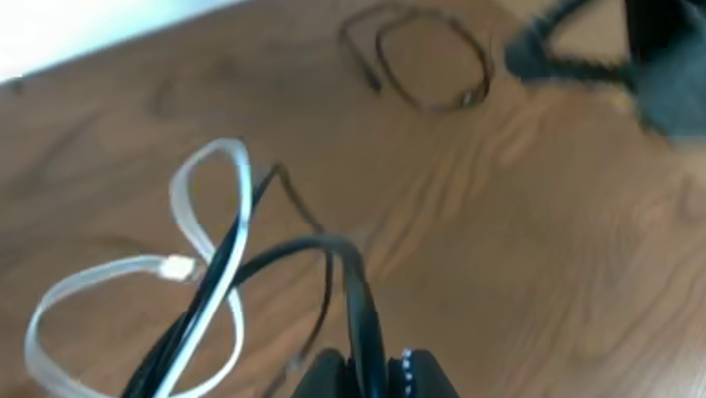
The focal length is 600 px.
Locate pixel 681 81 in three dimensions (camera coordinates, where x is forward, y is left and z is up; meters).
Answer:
(0.146, -0.083, 0.030)

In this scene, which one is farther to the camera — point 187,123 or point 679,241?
point 679,241

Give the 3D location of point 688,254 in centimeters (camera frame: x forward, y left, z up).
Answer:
(73.0, -42.1, -6.9)

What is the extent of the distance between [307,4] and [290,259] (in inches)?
14.08

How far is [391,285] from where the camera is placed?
561mm

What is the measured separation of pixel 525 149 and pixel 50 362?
0.55 m

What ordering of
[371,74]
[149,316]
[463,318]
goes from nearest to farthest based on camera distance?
[149,316]
[463,318]
[371,74]

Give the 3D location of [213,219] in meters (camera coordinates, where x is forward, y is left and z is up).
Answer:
(0.537, 0.123, -0.018)

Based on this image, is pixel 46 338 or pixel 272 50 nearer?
pixel 46 338

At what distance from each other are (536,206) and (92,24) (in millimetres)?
504

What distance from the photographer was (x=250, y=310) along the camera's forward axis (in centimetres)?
50.3

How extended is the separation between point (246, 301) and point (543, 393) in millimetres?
287

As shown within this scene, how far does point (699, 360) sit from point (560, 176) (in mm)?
254

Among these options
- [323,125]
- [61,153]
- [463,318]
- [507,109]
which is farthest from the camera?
[507,109]

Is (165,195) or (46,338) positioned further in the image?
(165,195)

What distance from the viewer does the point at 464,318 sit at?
569 mm

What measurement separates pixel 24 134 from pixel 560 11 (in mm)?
463

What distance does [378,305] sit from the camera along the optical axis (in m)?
0.55

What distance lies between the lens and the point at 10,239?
1.536 feet

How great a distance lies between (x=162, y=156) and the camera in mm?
552

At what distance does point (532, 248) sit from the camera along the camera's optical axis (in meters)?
0.65

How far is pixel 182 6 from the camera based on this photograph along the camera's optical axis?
0.64m

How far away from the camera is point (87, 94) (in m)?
0.56
